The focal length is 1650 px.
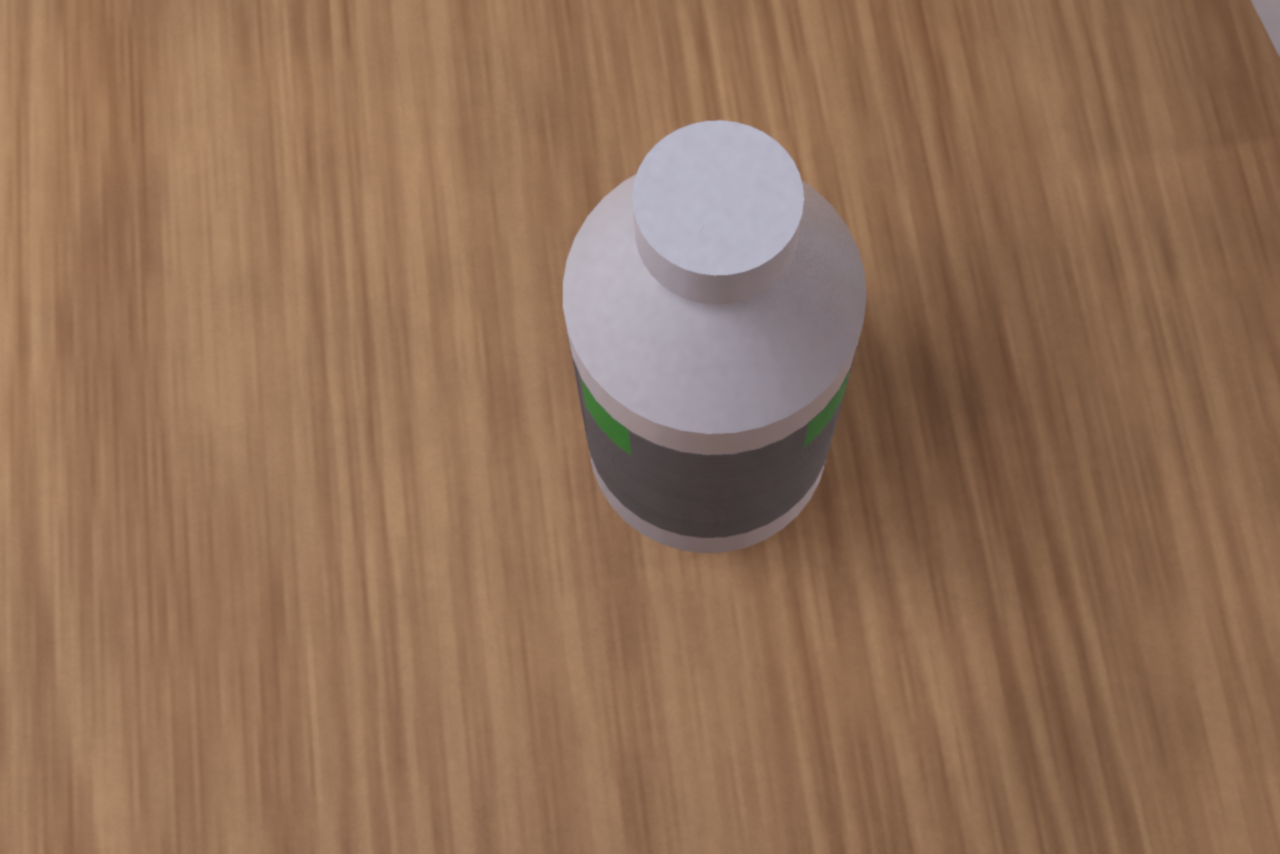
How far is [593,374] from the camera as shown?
0.322m

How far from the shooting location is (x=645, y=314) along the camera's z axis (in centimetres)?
30.7

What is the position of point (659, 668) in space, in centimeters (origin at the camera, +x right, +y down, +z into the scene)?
(0.5, 5.8, 39.8)

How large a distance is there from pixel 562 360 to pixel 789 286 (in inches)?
5.10

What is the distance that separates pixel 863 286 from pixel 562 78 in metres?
0.156

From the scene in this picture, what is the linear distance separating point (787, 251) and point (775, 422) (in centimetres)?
4.2

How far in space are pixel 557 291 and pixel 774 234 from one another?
15.1 cm

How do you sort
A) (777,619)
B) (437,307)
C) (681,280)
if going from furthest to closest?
(437,307)
(777,619)
(681,280)

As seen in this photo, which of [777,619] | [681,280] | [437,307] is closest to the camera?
[681,280]

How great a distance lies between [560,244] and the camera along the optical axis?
43.4 cm

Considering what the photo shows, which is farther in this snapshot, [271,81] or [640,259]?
[271,81]

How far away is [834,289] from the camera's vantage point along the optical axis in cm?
31.6

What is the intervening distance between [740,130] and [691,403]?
0.175 ft

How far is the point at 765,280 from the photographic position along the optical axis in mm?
293

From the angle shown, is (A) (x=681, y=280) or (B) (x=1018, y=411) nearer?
(A) (x=681, y=280)

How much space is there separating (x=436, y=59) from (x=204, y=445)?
4.87 inches

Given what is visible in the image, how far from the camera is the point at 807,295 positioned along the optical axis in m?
0.308

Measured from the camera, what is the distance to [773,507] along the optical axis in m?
0.381

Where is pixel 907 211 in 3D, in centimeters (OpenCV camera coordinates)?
(7.1, -5.7, 43.5)

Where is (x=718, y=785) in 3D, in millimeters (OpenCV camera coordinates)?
(19, 84, 389)

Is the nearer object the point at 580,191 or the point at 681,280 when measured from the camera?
the point at 681,280

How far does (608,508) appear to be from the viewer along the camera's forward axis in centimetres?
41.1

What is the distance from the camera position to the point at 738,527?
1.267ft
